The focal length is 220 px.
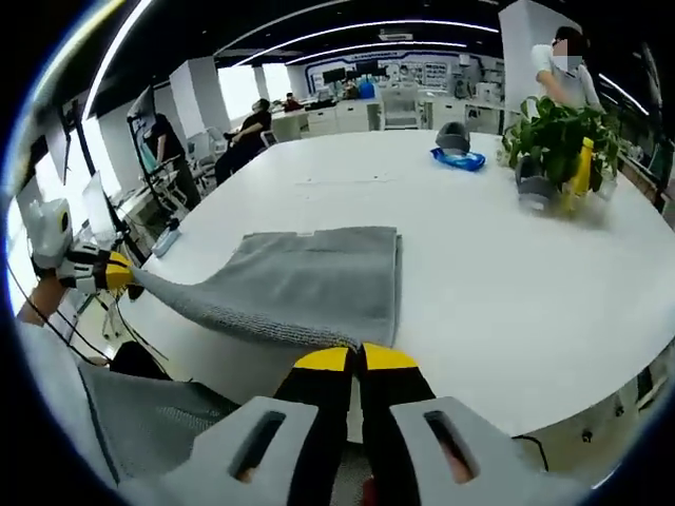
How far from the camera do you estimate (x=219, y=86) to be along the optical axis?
123.72 inches

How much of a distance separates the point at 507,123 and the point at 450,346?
3.895 m

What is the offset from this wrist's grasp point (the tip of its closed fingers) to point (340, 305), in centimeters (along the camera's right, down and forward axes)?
(-2.4, 2.7, 17.4)

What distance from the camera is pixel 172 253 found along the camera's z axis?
0.504 m

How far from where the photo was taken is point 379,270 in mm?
336

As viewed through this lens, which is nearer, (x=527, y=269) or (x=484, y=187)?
(x=527, y=269)

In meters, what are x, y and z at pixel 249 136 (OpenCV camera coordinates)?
(-1.162, -1.273, 2.184)

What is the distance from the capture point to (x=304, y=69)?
5711 millimetres

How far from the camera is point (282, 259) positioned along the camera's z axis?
38.9 cm

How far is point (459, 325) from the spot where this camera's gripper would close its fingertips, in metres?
0.188

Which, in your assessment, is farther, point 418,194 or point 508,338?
point 418,194

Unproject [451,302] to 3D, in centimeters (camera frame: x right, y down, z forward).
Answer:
(14.3, 7.9, 28.2)

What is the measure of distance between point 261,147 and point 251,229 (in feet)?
7.354

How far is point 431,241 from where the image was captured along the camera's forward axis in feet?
1.240

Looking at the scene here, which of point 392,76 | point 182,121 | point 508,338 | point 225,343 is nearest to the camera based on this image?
point 508,338

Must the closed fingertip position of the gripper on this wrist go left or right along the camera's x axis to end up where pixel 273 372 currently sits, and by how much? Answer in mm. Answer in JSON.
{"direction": "left", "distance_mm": 109}

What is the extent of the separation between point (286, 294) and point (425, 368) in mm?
225

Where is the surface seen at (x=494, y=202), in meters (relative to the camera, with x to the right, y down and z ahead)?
(0.341, -0.101, 0.440)

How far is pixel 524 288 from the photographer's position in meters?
0.264

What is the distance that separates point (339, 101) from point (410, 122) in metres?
1.223

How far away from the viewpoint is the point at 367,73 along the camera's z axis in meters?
4.564

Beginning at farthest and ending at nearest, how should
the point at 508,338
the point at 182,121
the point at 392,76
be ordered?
1. the point at 392,76
2. the point at 182,121
3. the point at 508,338

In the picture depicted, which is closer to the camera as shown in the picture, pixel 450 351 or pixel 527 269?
pixel 450 351

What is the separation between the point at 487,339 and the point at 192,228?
79.3 cm

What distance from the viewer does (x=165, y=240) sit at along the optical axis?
51.8 cm

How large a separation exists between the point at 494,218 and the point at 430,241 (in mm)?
169

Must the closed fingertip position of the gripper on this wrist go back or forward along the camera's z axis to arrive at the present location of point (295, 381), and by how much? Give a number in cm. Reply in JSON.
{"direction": "back", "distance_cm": 5.6}
